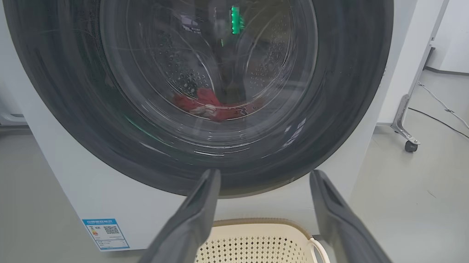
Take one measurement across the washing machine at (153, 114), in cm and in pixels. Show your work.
True span ≈ 57.1 cm
Edge pixels: (24, 114), (378, 114)
Apparent span = 378 − 24 = 354 px
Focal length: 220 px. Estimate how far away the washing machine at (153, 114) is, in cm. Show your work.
Depth = focal length × true span ÷ apparent span = 220 × 57.1 ÷ 354 = 35.5 cm
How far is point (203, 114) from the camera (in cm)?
44.8
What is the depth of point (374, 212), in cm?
72.7
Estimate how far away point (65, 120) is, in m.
0.297
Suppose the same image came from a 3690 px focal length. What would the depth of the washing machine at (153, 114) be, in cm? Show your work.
Depth = focal length × true span ÷ apparent span = 3690 × 57.1 ÷ 354 = 595.2 cm
